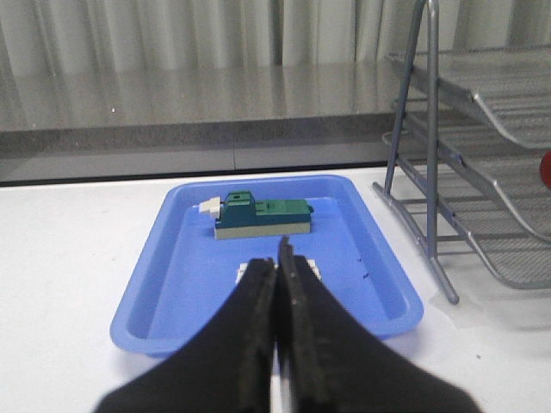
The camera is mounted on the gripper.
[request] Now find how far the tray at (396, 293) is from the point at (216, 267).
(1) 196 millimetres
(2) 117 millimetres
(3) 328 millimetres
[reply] 1
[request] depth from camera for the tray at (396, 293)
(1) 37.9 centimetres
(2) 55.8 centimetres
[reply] 1
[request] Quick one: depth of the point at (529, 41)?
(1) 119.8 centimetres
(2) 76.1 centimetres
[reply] 1
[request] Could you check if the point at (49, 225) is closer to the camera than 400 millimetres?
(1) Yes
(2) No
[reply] 2
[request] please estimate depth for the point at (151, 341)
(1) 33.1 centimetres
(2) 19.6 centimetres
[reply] 1
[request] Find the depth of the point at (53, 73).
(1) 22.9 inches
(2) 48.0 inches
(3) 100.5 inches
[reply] 2
